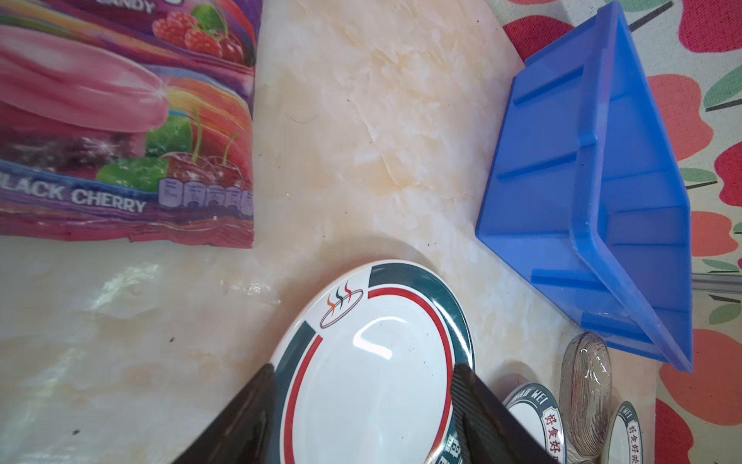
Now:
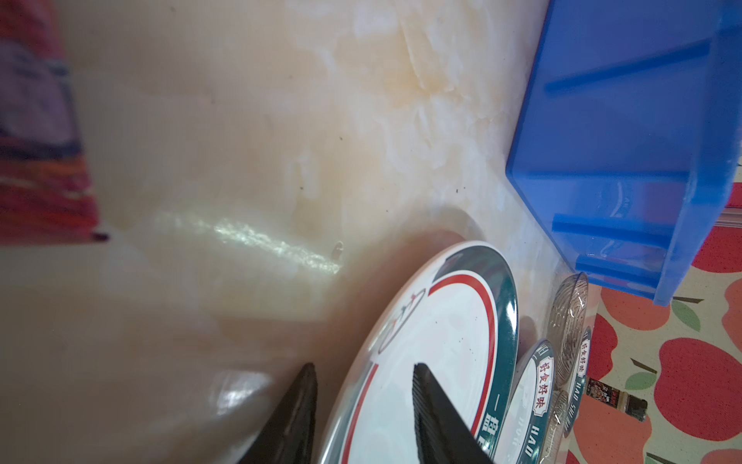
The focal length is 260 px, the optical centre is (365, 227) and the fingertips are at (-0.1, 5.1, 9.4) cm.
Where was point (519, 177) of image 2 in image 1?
[485, 236]
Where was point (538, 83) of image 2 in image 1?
[495, 173]
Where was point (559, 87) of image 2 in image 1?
[507, 176]
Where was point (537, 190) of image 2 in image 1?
[507, 247]
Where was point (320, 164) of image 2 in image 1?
[334, 225]
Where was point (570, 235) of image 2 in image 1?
[557, 289]
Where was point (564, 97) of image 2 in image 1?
[513, 183]
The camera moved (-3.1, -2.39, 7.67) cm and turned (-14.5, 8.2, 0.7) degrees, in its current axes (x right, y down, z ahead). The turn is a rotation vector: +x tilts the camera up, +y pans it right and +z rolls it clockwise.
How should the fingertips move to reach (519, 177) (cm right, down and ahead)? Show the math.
Same point in image 1: (485, 236)
Lens distortion: small
Without the rotation = (485, 236) rotated by (14.5, -8.2, -0.7) degrees = (444, 169)
Shift in x = 444 − 519 = -75 px
Pixels from centre = 444 − 365 = 79 px
Depth = (focal length × move right − pixels from centre × move ahead) / shift = (260 × (-3.1) − 79 × 7.67) / (-75) = (-806 − 605.93) / (-75) = -1411.93 / (-75) = 18.8 cm
Right of the camera ≈ 11.2 cm
Down from the camera ≈ -3.4 cm
Offset = (right, down, depth) − fingertips = (11.2, -3.4, 18.8) − (-0.1, 5.1, 9.4) = (11.3, -8.5, 9.4) cm
Between the fingers? no
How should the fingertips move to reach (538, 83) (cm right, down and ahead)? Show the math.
Same point in image 1: (495, 173)
Lens distortion: small
Without the rotation = (495, 173) rotated by (14.5, -8.2, -0.7) degrees = (459, 103)
Shift in x = 459 − 538 = -79 px
Pixels from centre = 459 − 365 = 94 px
Depth = (focal length × move right − pixels from centre × move ahead) / shift = (260 × (-3.1) − 94 × 7.67) / (-79) = (-806 − 720.98) / (-79) = -1526.98 / (-79) = 19.3 cm
Right of the camera ≈ 12.9 cm
Down from the camera ≈ -10.0 cm
Offset = (right, down, depth) − fingertips = (12.9, -10.0, 19.3) − (-0.1, 5.1, 9.4) = (13.0, -15.1, 9.9) cm
Between the fingers? no
